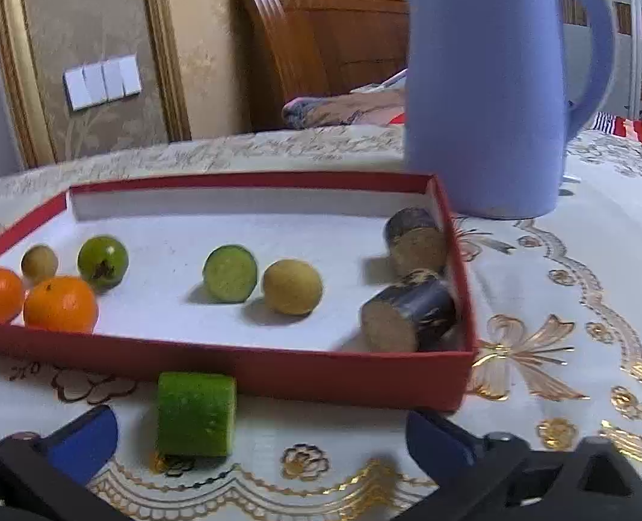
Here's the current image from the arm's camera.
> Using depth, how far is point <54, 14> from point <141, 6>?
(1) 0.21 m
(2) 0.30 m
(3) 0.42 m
(1) 0.21 m
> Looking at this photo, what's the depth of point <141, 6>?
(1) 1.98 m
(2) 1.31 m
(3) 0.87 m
(3) 0.87 m
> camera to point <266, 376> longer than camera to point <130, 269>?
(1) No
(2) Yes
(1) No
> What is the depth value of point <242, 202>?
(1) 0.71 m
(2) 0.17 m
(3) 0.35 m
(3) 0.35 m
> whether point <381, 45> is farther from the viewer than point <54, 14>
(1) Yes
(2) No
(1) Yes
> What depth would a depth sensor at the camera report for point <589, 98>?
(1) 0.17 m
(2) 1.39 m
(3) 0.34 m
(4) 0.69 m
(3) 0.34 m
